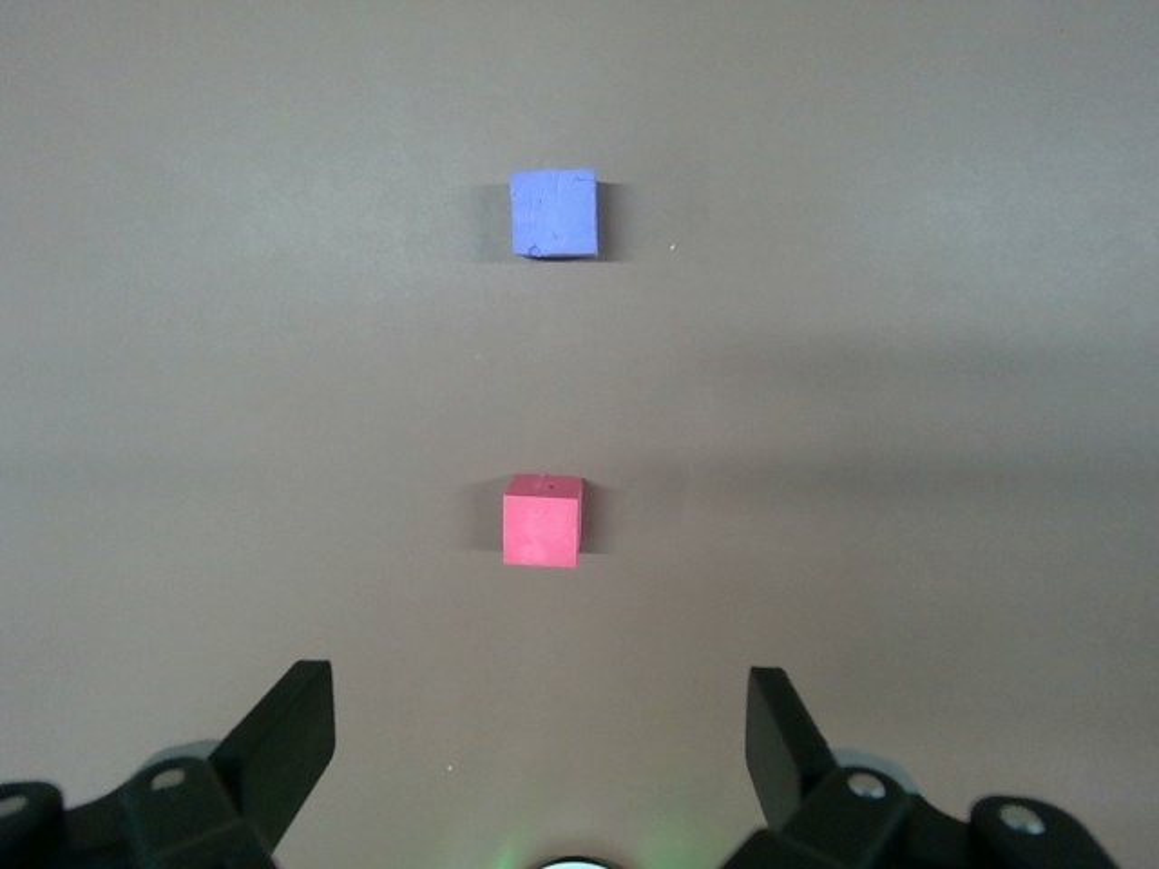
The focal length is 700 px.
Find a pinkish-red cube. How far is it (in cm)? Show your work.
Position in the image: (542, 522)
Edge pixels: (543, 475), (543, 567)
Span in the image = 567 - 475 = 92 px
Real span ≈ 7.8 cm
Distance from the camera = focal length × real span / span in the image = 700 × 7.8 / 92 = 59.3 cm
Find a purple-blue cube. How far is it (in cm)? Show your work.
Position in the image: (555, 214)
Edge pixels: (554, 169), (554, 257)
Span in the image = 257 - 169 = 88 px
Real span ≈ 6.1 cm
Distance from the camera = focal length × real span / span in the image = 700 × 6.1 / 88 = 48.5 cm
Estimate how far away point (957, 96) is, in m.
0.53
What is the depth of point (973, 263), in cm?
55.6
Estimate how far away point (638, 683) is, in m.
0.66
